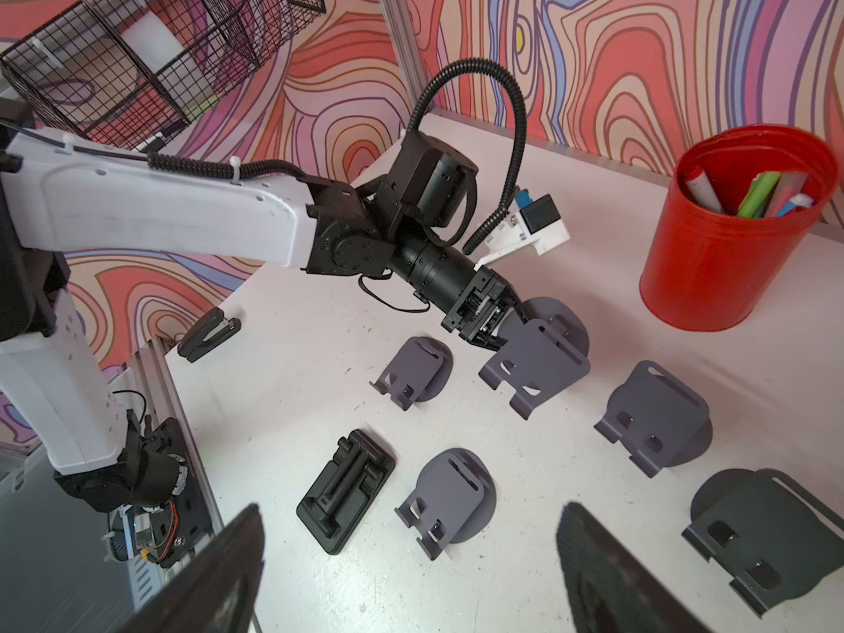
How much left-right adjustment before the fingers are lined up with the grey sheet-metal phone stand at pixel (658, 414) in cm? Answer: Right by 20.8cm.
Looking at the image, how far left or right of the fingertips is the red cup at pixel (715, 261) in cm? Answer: Right by 25.8cm.
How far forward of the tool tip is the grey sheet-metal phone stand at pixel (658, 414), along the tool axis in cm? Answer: 18.1cm.
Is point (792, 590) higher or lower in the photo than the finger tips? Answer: Lower.
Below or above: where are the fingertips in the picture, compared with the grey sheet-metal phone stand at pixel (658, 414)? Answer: Below.
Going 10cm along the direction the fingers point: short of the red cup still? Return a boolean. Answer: True
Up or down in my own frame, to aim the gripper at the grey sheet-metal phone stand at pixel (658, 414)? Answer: Down.
